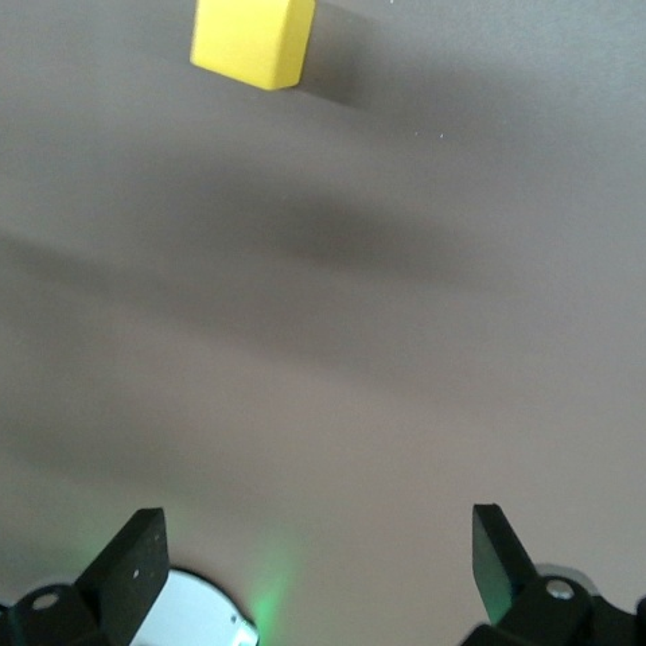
The planar move that aligns the end effector with the yellow block is 0.045 meters to the left and 0.201 meters up.
The fingertips would draw level with the yellow block after a forward move of 0.146 meters.
